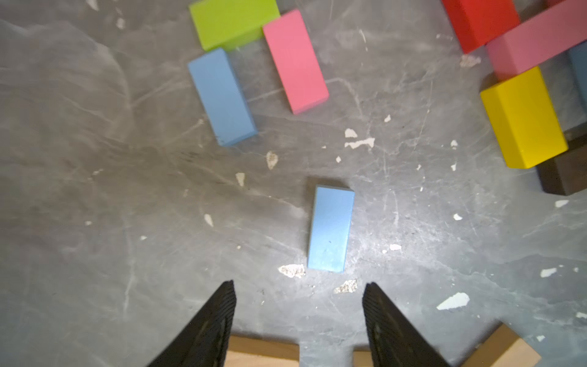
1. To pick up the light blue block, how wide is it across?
3 cm.
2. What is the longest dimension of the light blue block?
6 cm.
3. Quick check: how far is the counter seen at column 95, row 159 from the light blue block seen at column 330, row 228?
20 cm.
